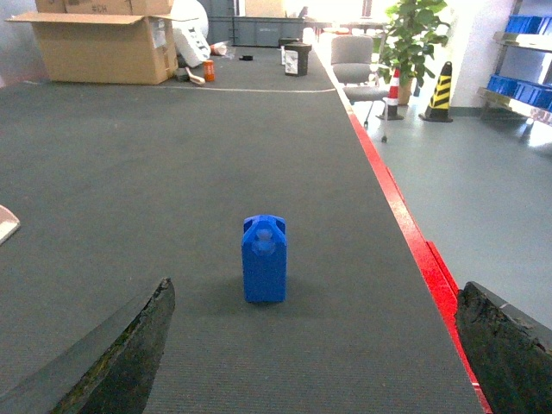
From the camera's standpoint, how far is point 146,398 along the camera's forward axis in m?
0.083

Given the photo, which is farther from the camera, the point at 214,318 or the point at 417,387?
the point at 214,318

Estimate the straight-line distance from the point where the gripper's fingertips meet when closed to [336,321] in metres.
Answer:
0.278

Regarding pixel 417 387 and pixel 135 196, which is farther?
pixel 135 196

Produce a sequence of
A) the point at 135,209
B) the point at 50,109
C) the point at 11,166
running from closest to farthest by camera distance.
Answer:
the point at 135,209
the point at 11,166
the point at 50,109

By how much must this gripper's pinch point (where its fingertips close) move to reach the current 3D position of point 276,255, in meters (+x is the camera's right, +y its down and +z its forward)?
(-0.015, 0.019, 0.247)

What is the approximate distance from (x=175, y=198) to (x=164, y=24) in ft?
3.865

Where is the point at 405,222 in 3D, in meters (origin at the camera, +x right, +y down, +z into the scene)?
(0.194, 0.014, 0.538)

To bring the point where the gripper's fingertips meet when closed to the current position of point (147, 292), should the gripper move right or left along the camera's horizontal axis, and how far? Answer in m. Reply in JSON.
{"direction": "left", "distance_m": 0.044}

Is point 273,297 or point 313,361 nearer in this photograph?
point 313,361

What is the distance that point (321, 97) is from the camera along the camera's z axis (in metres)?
1.241

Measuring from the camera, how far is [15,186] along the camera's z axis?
0.615 m

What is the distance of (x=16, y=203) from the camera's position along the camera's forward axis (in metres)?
0.562

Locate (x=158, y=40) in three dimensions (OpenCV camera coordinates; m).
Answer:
(-0.502, -0.705, 1.379)

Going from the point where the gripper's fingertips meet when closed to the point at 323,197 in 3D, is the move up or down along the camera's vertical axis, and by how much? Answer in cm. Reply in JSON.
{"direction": "up", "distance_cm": 5.3}

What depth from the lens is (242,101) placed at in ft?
3.912

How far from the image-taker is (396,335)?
1.132 feet

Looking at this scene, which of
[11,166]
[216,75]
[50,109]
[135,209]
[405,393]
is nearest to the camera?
[405,393]

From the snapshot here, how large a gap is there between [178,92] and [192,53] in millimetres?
598

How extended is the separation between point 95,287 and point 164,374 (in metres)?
0.156

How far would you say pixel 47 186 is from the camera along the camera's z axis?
61.8 centimetres

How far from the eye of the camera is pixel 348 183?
661mm

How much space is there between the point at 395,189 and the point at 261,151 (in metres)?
0.320

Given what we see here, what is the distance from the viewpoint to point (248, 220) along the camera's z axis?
360 mm

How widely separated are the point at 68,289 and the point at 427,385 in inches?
15.39

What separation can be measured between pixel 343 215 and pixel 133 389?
0.495 meters

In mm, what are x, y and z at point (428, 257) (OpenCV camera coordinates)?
(196, 59, 460)
